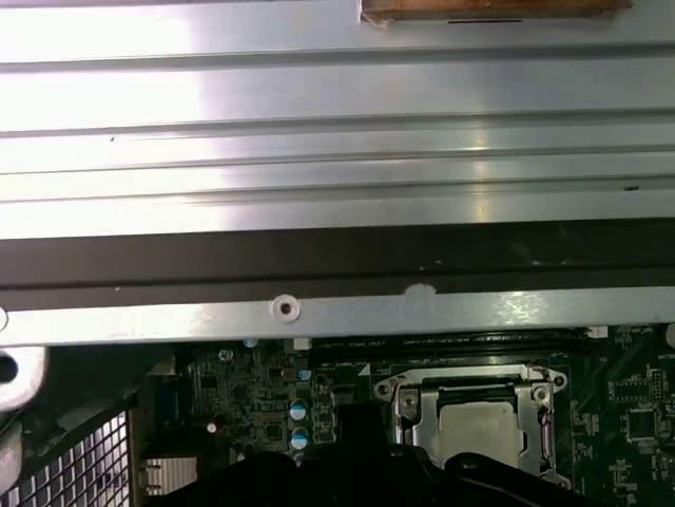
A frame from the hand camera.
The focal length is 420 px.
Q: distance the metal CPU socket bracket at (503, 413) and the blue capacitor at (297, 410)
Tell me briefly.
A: Roughly 4.1 inches.
